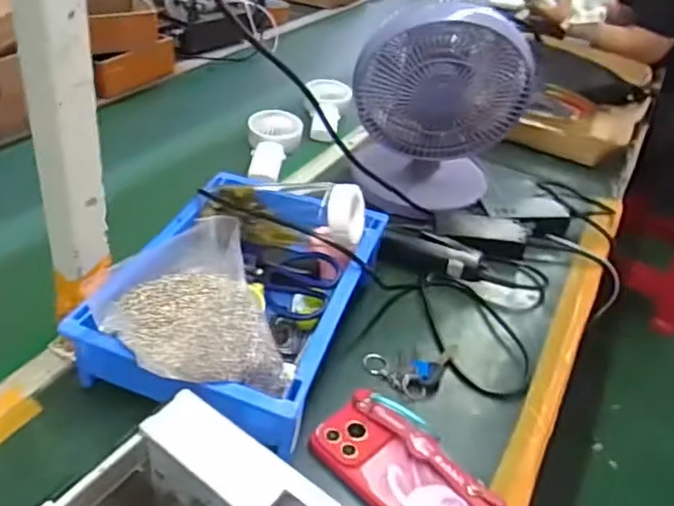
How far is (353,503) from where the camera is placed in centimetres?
50.7

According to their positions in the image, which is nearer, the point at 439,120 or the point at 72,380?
the point at 72,380

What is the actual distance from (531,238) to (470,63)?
0.236m

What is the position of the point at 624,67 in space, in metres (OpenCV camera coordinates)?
(0.595, -0.389, 1.320)

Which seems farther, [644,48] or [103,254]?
[644,48]

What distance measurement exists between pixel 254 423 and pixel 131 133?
648mm

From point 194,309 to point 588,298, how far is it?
1.620 ft

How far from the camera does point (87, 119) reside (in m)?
0.473

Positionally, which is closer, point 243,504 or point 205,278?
point 243,504

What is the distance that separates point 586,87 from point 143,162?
858 mm

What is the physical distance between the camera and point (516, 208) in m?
0.843

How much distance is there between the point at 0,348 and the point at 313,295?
39.2 cm

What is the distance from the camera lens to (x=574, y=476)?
1.355 m

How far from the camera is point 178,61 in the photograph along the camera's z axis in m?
1.207

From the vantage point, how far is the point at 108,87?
1.034 m

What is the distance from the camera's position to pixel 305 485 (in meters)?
0.354

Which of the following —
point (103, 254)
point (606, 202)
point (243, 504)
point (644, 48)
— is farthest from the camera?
point (644, 48)

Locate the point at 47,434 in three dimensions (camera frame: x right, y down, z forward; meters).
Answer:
(-0.245, 0.154, 0.508)

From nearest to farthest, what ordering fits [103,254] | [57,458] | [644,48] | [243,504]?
[243,504] → [57,458] → [103,254] → [644,48]

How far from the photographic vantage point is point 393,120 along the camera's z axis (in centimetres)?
80.9

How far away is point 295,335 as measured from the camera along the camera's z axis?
0.587 m

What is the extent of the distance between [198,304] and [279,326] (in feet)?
0.367

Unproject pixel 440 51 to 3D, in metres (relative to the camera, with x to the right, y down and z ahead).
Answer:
(0.123, -0.243, 0.739)
